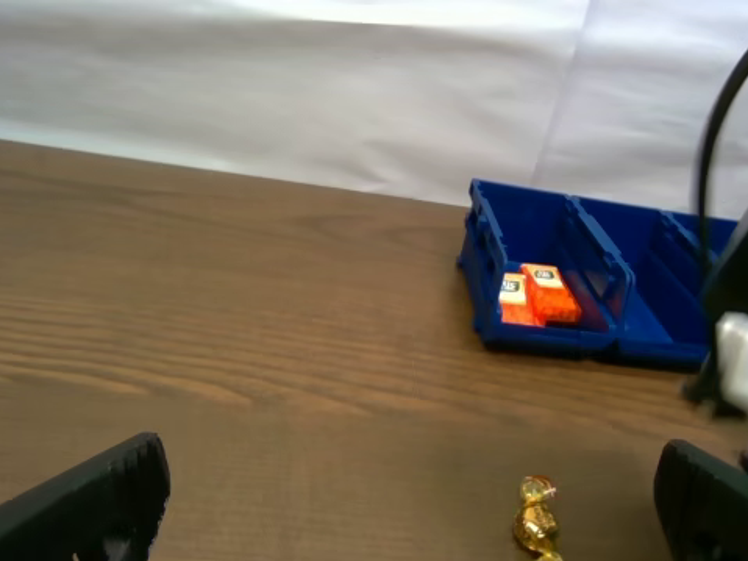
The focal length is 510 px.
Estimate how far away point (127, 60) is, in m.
0.518
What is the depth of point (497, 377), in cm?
37.0
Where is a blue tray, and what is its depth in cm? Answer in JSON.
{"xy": [625, 303], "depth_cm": 37.0}
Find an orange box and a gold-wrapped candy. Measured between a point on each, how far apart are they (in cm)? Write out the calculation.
Orange box: at (548, 296), depth ≈ 40.5 cm
Gold-wrapped candy: at (534, 525), depth ≈ 25.8 cm
Gap in the image plane ≈ 12.4 cm
Depth gap = 40.5 − 25.8 = 14.7 cm
Straight-line distance = √(gap in the image plane² + depth gap²) = √(12.4² + 14.7²) = 19.2 cm
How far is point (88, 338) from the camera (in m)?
0.331
